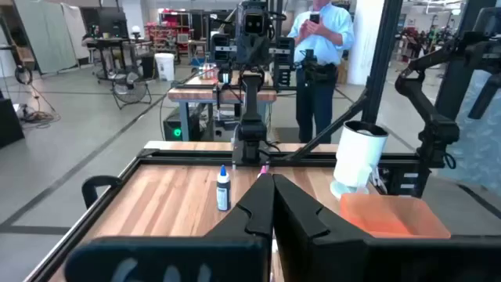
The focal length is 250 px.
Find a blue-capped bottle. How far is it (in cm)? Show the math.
Position in the image: (223, 177)
Edges: (223, 165), (223, 211)
Span in the image = 211 - 165 = 46 px
True span ≈ 11.2 cm
Distance from the camera = focal length * true span / span in the image = 250 * 11.2 / 46 = 60.9 cm
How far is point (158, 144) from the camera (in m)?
0.952
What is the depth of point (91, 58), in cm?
533.4
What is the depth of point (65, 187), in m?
2.041
